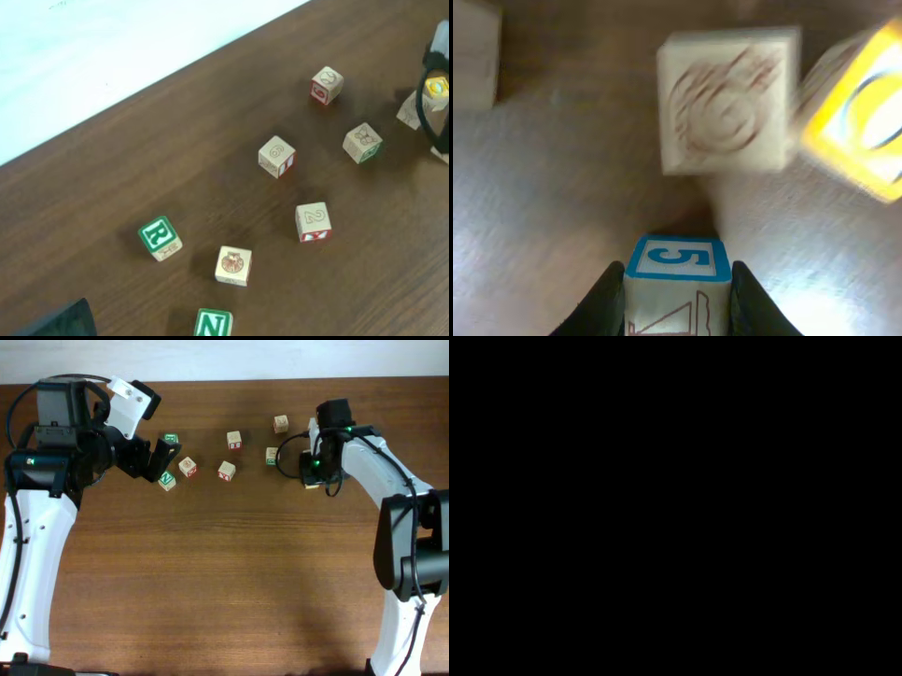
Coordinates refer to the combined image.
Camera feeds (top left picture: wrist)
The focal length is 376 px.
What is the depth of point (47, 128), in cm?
43.9
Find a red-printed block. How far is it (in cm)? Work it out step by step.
Location: (313, 221)
Edges: (297, 224), (329, 219)
Apparent span = sqrt((329 - 297)^2 + (224 - 219)^2) = 32 px
True span: about 3.3 cm
Distance from the camera = focal length * true span / apparent span = 376 * 3.3 / 32 = 38.8 cm
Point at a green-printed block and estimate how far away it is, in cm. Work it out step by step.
Location: (362, 140)
Edges: (349, 154), (374, 131)
Apparent span = sqrt((374 - 349)^2 + (154 - 131)^2) = 34 px
True span: about 4.0 cm
Distance from the camera = focal length * true span / apparent span = 376 * 4.0 / 34 = 44.2 cm
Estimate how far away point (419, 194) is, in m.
0.438
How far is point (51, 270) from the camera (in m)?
0.381
